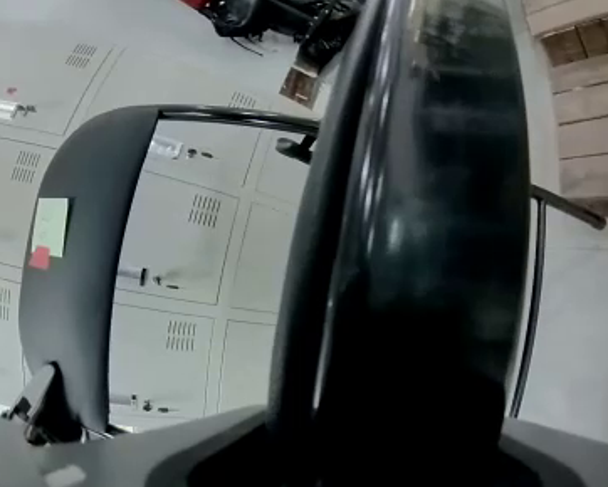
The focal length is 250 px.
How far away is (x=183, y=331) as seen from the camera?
55.9cm

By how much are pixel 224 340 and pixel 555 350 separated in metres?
0.73

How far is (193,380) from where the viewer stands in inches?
21.75

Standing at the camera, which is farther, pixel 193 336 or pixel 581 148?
pixel 193 336

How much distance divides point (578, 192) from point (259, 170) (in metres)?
0.68

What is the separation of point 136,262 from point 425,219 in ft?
2.04

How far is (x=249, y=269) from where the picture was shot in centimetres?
63.5

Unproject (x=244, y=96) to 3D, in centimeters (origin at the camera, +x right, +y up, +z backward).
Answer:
(-16.6, 38.5, -65.5)

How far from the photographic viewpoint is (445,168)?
0.06 metres

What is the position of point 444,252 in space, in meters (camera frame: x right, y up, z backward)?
(0.034, -0.001, -0.056)

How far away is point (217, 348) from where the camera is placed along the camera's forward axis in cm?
58.5

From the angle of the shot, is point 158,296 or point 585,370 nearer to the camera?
point 585,370

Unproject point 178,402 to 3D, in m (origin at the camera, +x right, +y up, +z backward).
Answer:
(-0.318, -0.360, -0.530)

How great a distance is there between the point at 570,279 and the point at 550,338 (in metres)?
0.12

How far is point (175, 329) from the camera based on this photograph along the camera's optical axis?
0.55m

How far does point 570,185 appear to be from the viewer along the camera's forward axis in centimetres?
29.0

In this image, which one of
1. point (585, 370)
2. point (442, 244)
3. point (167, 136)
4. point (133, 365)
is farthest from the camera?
point (167, 136)

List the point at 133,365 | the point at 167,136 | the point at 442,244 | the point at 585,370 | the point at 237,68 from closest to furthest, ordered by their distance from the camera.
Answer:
1. the point at 442,244
2. the point at 585,370
3. the point at 133,365
4. the point at 167,136
5. the point at 237,68

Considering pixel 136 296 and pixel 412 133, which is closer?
pixel 412 133

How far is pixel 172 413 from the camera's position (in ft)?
1.70

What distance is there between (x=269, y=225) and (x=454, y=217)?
0.62 meters

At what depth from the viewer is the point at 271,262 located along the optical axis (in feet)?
2.16
